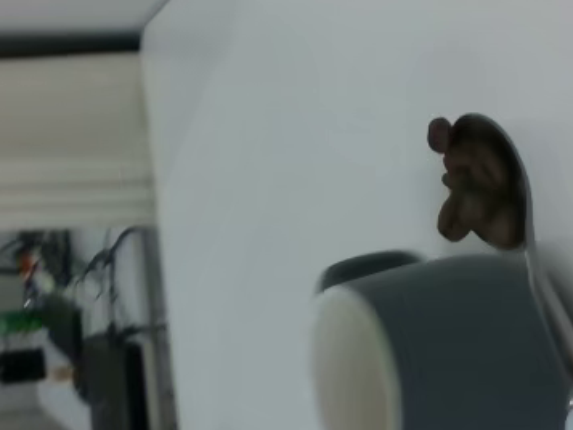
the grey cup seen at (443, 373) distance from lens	336 millimetres
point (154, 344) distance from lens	1371 millimetres
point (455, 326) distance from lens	344 millimetres
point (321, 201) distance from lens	585 millimetres
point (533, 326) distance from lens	356 millimetres
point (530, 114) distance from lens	394 millimetres
